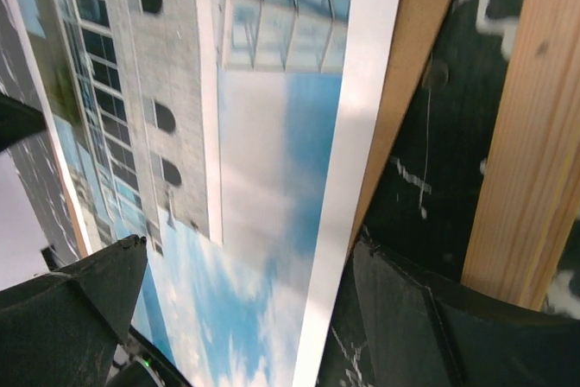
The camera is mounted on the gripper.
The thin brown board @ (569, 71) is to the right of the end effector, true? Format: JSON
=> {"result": true}
